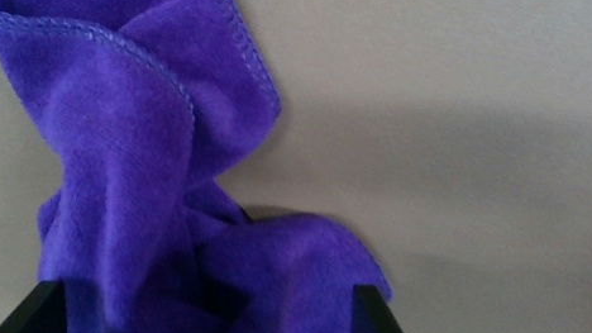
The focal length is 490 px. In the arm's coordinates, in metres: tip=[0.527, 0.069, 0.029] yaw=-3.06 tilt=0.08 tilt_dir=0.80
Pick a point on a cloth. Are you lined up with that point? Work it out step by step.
Cloth: pixel (199, 313)
Going straight down, the gripper lands at: (213, 294)
Gap right in the picture ≈ -0.003 m
Gap up in the picture ≈ 0.002 m
Picture right, in the arm's axes = (cos(yaw), sin(yaw)) = (cos(-3.06), sin(-3.06)) = (-0.997, -0.082)
Picture up, in the arm's axes = (-sin(yaw), cos(yaw)) = (0.082, -0.997)
Move = gap right · picture right + gap up · picture up = -0.003 · (-0.997, -0.082) + 0.002 · (0.082, -0.997) = (0.003, -0.002) m
Goal = tip + move = (0.527, 0.069) + (0.003, -0.002) = (0.530, 0.067) m
Distance to move = √(0.003² + (-0.002)²) = 0.004 m
Lined up (within 0.02 m)? 0.004 < 0.02, so yes
